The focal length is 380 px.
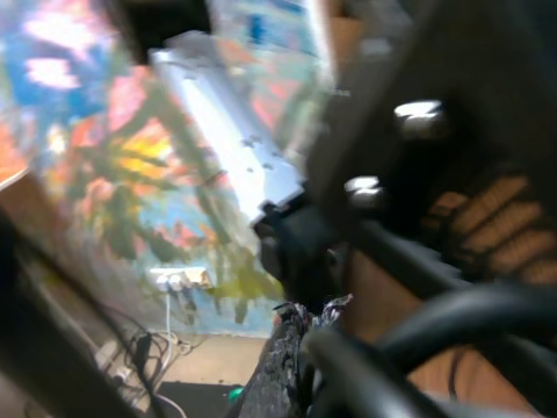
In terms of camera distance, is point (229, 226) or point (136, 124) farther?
point (229, 226)

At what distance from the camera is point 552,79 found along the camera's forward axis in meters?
0.05

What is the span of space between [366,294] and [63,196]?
1252 mm

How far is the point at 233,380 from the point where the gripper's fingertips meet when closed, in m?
1.43

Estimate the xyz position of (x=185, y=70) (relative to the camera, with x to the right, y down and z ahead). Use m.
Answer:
(-0.091, -0.136, 0.375)

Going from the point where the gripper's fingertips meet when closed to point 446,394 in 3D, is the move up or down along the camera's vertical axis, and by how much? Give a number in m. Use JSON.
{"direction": "down", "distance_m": 0.139}

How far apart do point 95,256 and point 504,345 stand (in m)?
1.63

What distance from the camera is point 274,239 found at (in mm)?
364

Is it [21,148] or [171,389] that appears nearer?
[21,148]

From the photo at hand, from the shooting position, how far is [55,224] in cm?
146.4

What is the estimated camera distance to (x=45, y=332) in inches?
5.78

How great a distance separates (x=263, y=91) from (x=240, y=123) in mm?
601

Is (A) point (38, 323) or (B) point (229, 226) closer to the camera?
(A) point (38, 323)

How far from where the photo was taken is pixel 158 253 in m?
1.41

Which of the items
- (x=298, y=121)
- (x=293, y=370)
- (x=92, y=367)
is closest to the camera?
(x=293, y=370)

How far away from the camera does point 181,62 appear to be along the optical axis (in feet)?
1.23

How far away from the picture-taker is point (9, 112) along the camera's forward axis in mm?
1218

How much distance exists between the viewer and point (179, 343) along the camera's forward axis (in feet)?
5.27

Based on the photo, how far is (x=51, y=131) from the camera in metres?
1.21

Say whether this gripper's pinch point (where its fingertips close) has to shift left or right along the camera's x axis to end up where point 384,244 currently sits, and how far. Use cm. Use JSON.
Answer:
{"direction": "right", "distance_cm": 1.8}

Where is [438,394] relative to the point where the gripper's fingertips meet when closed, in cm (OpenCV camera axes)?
(14.2, 13.8, 24.5)

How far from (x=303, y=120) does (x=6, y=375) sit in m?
0.88

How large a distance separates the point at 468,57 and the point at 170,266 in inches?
57.45

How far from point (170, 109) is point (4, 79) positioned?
0.53 m

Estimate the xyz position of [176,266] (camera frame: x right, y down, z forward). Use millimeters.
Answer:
(-372, 212, 1422)

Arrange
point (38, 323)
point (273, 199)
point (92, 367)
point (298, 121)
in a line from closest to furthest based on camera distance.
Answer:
point (38, 323), point (92, 367), point (273, 199), point (298, 121)

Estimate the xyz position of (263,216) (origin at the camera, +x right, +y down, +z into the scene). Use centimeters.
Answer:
(-1.3, 0.7, 36.6)
